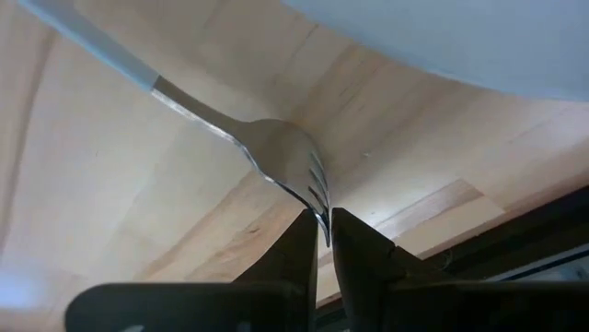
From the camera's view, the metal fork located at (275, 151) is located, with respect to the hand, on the left.
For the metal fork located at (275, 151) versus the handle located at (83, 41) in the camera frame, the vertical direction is down.
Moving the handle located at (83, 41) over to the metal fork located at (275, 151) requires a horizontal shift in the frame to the right.
